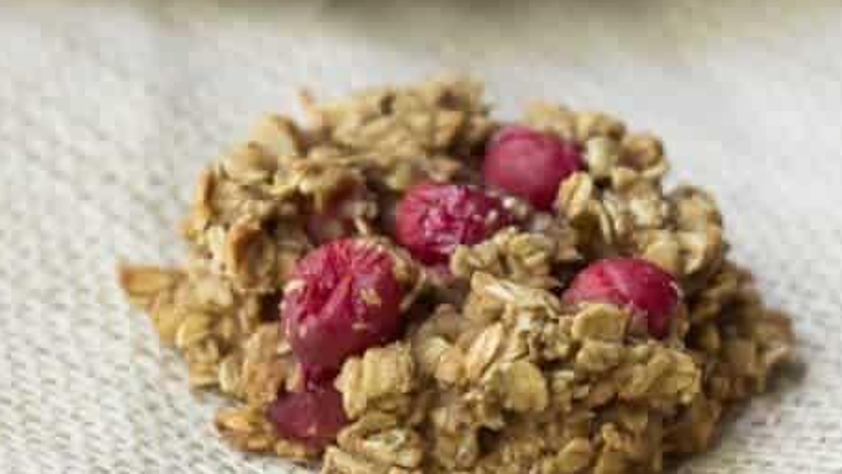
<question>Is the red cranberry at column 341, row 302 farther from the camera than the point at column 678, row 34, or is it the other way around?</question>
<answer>The point at column 678, row 34.</answer>
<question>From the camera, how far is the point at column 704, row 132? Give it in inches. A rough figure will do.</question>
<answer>19 in.</answer>
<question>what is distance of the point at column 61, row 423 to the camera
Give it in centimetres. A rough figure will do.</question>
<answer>44 cm.</answer>
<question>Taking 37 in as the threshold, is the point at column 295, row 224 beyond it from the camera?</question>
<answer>No.</answer>
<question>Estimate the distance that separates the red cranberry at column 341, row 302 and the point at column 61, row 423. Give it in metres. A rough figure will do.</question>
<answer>0.04 m.</answer>
